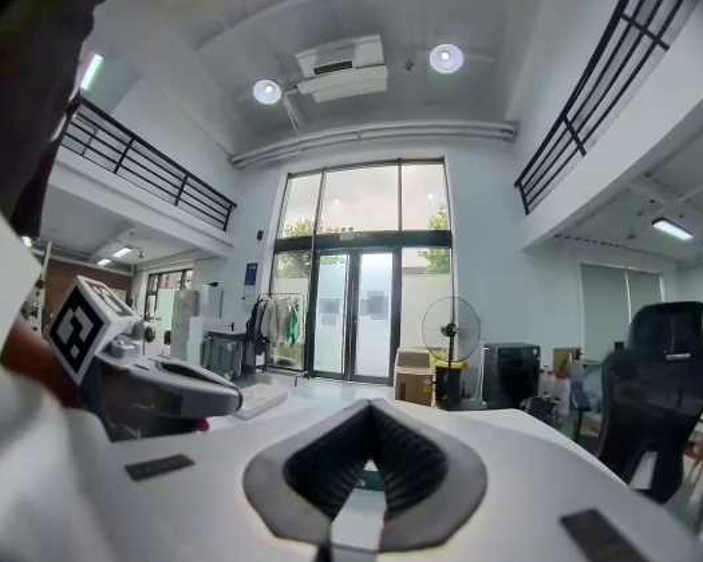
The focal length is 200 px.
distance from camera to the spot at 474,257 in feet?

Approx. 9.9 feet

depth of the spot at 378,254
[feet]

Approx. 12.3 feet

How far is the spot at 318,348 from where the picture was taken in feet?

Approx. 12.1 feet

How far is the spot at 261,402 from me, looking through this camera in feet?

Approx. 2.1 feet

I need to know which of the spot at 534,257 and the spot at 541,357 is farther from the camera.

The spot at 534,257

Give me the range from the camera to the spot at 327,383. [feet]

Approx. 11.0 feet

